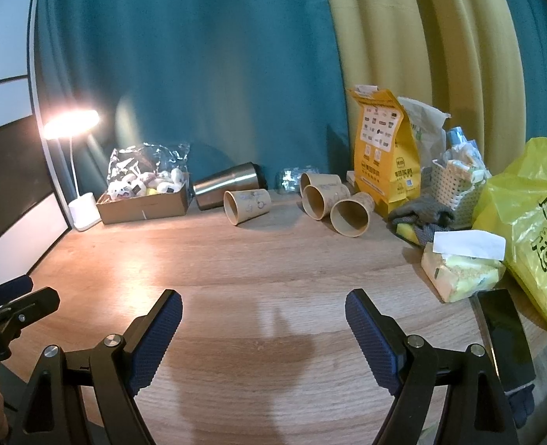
How much depth separates the spot at <404, 305> from the spot at <258, 270>? (Unit: cm) Number only.
Answer: 9.6
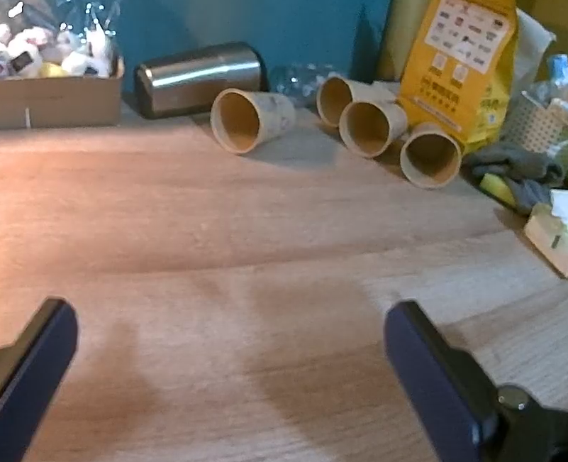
How much depth separates the spot at <436, 403> from the spot at <524, 155>? (Unit: cm) Number only.
Answer: 41.6
